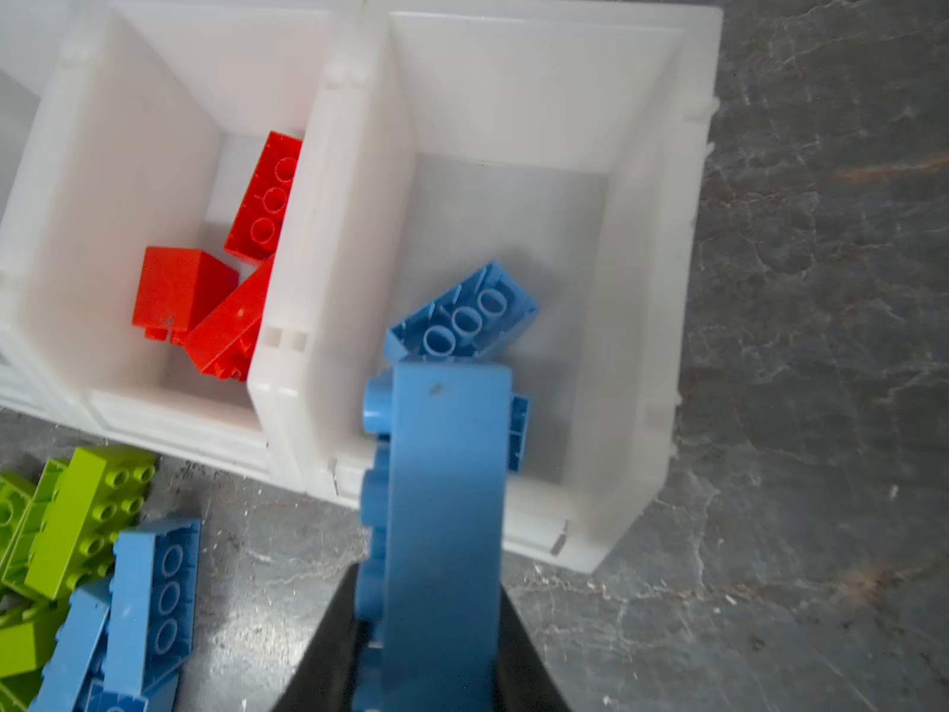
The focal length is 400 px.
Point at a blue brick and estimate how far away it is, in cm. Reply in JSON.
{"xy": [155, 550], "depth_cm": 18.4}
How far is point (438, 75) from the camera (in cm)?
16.0
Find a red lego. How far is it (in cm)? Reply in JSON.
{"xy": [187, 283], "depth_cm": 19.3}
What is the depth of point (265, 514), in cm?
20.7
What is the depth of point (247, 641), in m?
0.200
